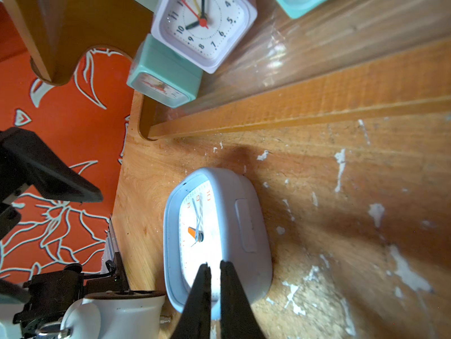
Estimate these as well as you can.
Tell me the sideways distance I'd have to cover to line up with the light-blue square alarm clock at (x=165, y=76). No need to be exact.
It comes to 0.05 m to the left.
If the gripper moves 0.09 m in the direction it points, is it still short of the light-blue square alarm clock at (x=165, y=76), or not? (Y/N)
Y.
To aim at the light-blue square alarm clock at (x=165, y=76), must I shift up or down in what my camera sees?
Up, in the image.
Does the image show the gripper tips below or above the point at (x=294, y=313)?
In the image, the gripper tips are above the point at (x=294, y=313).
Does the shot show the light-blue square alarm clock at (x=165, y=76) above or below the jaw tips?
In the shot, the light-blue square alarm clock at (x=165, y=76) is above the jaw tips.
